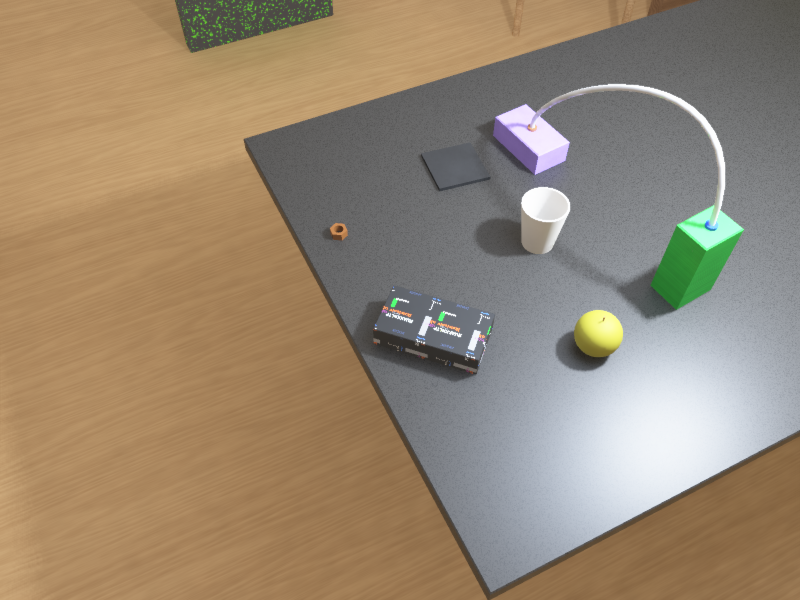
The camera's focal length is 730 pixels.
From this vantage point, how far off is the spot at (421, 302)? Answer: About 1.094m
how far away is the box at pixel (434, 329) from the camera in this shot Answer: About 1.064m
Camera distance of the cup at pixel (542, 208)? Answer: About 1.198m
Give me the depth of the tile at pixel (455, 166). Answer: About 1.320m
